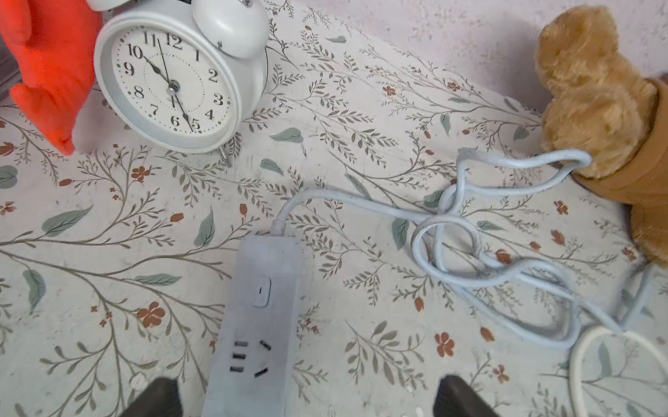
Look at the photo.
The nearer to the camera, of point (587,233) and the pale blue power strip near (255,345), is the pale blue power strip near (255,345).
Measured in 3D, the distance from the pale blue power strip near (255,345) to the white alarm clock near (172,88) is 16.8cm.
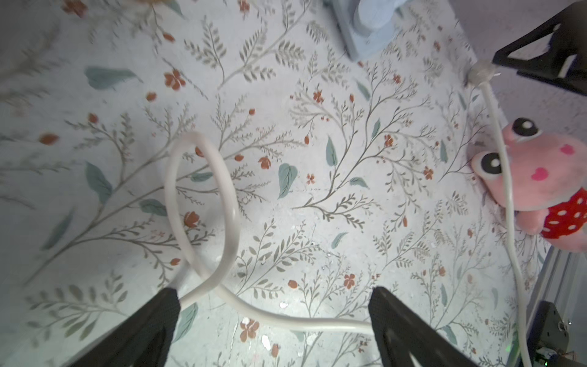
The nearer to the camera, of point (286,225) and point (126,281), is point (126,281).
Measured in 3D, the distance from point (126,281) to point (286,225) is 11.9cm.
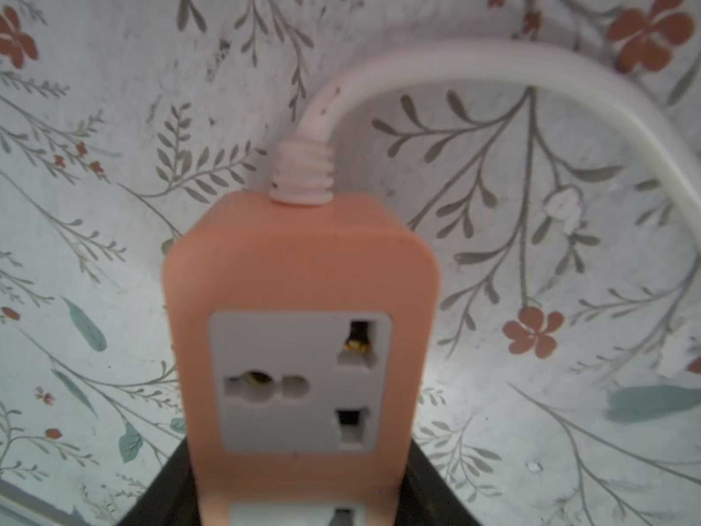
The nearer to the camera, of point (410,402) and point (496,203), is point (410,402).
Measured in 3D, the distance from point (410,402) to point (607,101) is 8.3cm.
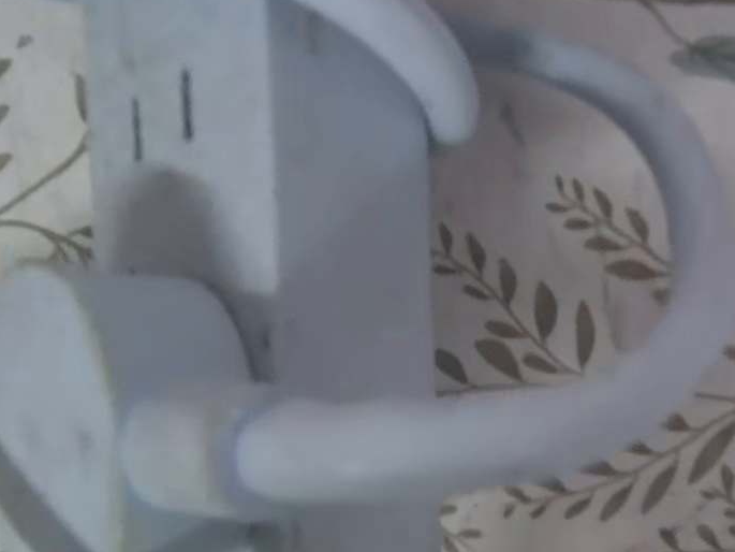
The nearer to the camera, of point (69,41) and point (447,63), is point (447,63).
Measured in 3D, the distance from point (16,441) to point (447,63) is 6.0cm.
